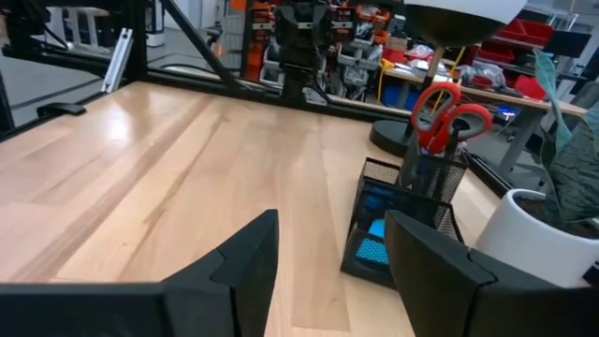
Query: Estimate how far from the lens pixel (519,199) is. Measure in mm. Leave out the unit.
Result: 358
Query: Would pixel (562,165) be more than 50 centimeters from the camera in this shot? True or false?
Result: false
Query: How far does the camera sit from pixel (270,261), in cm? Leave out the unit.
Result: 8.7
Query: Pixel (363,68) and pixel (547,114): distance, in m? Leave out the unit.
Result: 1.773
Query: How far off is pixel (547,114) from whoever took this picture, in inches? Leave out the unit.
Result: 103.8
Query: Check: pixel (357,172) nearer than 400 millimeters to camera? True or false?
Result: false
